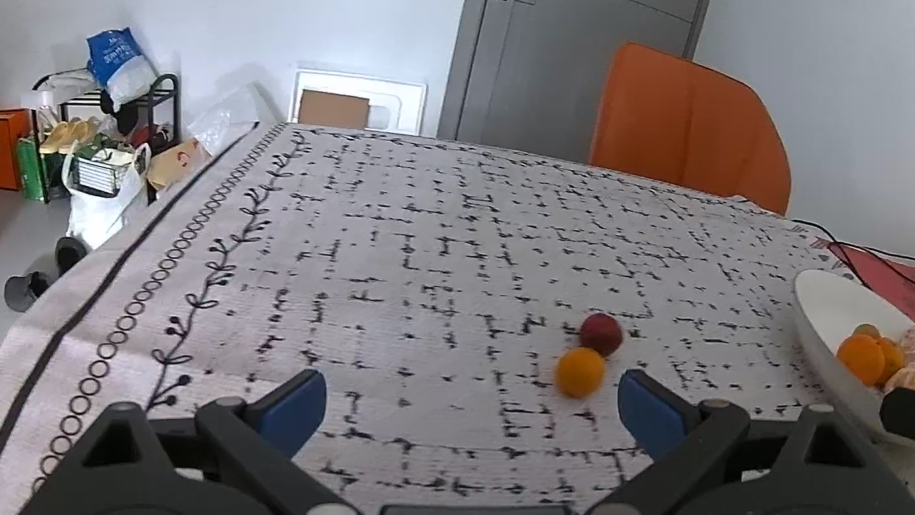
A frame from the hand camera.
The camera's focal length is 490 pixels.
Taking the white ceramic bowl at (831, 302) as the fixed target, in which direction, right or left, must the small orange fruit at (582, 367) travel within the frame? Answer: right
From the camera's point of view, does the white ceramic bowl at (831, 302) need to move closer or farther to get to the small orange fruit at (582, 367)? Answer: closer
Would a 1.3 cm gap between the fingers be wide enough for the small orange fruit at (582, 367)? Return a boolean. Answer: false
